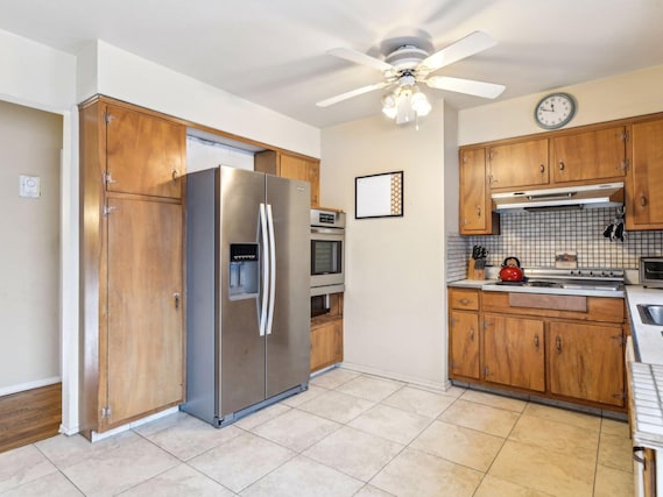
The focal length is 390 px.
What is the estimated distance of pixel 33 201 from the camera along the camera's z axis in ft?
11.0

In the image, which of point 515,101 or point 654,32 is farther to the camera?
point 515,101

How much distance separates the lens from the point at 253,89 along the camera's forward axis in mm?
3148

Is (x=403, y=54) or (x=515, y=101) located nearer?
(x=403, y=54)

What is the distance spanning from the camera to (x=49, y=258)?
3464 mm

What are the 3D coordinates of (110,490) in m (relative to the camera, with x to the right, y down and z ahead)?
(-1.11, 1.21, 1.94)

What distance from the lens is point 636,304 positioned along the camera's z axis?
2168mm

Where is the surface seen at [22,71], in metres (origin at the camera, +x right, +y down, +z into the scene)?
(-1.88, -1.08, 2.34)

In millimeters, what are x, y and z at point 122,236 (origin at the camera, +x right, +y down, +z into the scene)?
(-1361, -75, 2524)

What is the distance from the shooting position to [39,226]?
11.2ft

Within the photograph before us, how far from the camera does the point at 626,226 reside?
2.96 meters

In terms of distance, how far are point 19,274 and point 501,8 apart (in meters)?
4.04

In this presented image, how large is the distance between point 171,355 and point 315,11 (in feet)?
7.91

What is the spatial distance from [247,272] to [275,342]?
0.60 m

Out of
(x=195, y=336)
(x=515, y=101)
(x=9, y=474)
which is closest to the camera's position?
(x=9, y=474)

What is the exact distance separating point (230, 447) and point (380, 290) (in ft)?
6.27

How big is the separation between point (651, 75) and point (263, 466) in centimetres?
368

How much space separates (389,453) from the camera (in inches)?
91.7

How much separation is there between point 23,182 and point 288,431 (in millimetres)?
3022

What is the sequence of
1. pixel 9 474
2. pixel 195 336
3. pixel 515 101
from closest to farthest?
pixel 9 474, pixel 195 336, pixel 515 101

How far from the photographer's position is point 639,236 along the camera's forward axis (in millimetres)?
3136

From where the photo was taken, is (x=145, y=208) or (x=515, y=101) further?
(x=515, y=101)

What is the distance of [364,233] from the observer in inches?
152
